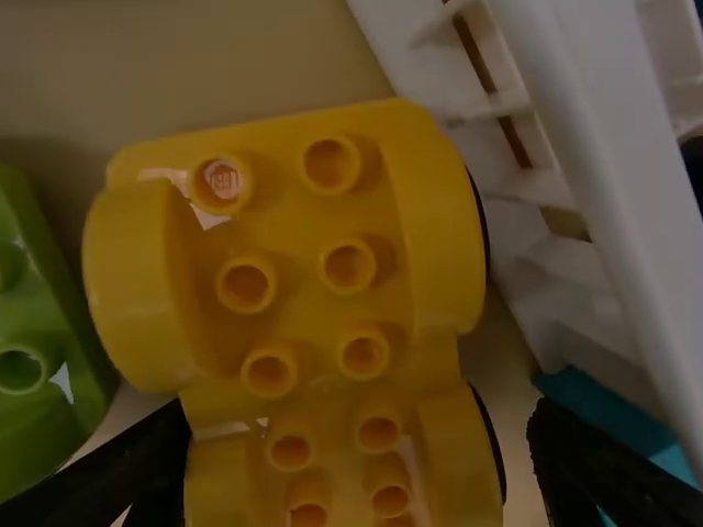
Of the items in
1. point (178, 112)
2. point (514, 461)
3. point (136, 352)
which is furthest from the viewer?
point (514, 461)

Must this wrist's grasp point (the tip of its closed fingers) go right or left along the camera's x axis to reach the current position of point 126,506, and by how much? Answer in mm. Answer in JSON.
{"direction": "left", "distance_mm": 38}

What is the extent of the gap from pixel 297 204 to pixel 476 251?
0.089 ft

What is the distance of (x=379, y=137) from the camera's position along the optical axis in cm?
6.3

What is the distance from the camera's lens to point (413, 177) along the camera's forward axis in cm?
6.1

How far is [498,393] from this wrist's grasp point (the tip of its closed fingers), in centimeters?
3.8

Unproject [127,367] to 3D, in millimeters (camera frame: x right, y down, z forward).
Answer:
(-34, 15, 62)

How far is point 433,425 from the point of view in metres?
0.073

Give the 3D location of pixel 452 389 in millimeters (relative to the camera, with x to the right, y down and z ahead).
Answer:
(16, 22, 77)

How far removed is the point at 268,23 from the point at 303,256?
0.047 meters

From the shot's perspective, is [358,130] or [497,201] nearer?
[358,130]

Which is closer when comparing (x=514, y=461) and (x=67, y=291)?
(x=67, y=291)

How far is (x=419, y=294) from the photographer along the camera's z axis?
0.210ft

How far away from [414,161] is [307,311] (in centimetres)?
2.8

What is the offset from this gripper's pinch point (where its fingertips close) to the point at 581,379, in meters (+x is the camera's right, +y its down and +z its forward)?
(0.050, -0.009, 0.003)

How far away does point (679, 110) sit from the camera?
0.257 ft

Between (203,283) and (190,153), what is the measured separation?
1.9cm

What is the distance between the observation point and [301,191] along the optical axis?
62mm

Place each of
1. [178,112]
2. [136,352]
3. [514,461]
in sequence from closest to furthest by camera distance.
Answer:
[136,352]
[178,112]
[514,461]

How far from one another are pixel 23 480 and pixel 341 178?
0.076 m

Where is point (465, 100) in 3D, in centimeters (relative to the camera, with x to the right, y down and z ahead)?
(1.9, -3.1, 7.8)

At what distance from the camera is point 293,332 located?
0.068 metres

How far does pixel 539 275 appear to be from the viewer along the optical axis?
0.091 m

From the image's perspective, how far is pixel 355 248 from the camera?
0.208 feet

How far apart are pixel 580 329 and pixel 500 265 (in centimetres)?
2.1

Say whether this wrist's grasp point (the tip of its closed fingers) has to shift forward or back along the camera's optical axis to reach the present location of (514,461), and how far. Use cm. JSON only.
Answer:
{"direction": "forward", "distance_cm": 2.2}

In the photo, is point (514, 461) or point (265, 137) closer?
point (265, 137)
